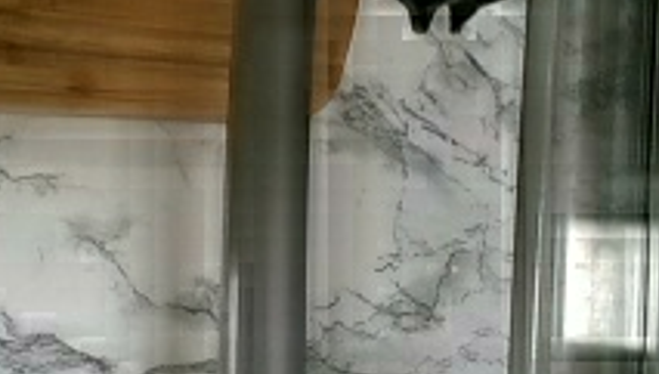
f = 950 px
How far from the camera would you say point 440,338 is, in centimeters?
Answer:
It's roughly 32.7 centimeters from the lens.
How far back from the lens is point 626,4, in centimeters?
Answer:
I'd estimate 34.9 centimeters.
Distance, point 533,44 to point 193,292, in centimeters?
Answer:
That's roughly 15.4 centimeters.
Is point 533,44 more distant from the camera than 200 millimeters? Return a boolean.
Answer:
true
